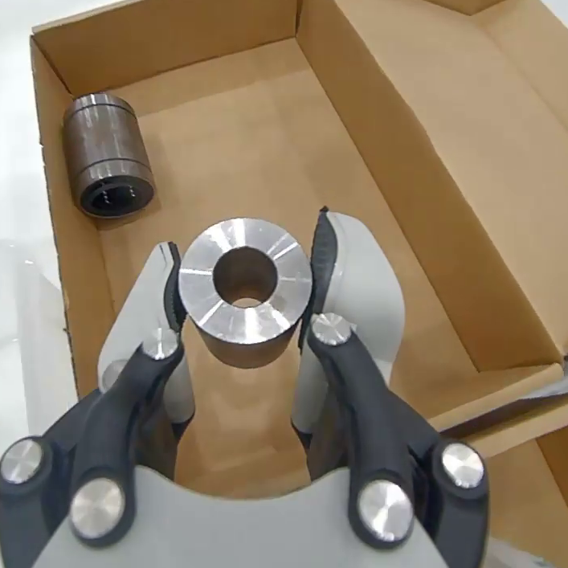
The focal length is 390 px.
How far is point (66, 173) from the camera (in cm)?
24.7
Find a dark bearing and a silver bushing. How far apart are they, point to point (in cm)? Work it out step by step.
Dark bearing: pixel (108, 157), depth ~ 23.8 cm
Silver bushing: pixel (241, 337), depth ~ 10.1 cm
Gap across the image ~ 11.7 cm
Depth gap = 23.8 - 10.1 = 13.7 cm
Total distance = sqrt(gap across the image**2 + depth gap**2) = sqrt(11.7**2 + 13.7**2) = 18.0 cm
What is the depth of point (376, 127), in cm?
26.3
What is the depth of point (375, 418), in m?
0.070
